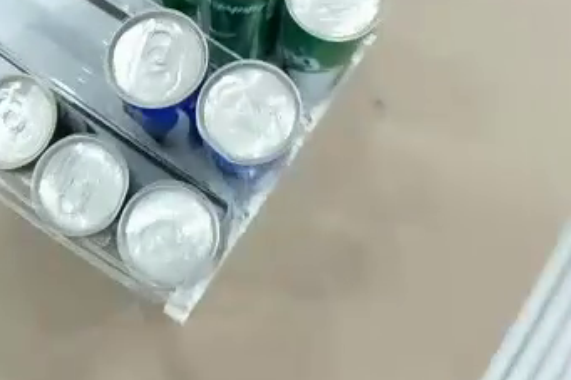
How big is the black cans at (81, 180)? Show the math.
Actual span ≈ 5.1 cm
Edges: (57, 229), (101, 140)
Apparent span = √((101 − 57)² + (229 − 140)²) = 99 px
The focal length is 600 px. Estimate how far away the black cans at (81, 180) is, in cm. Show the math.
Depth = focal length × actual span ÷ apparent span = 600 × 5.1 ÷ 99 = 30.9 cm
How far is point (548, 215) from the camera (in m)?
0.46
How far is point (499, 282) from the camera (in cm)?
45.5
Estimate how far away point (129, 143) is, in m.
0.41
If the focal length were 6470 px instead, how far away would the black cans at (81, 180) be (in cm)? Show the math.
Depth = focal length × actual span ÷ apparent span = 6470 × 5.1 ÷ 99 = 333.3 cm
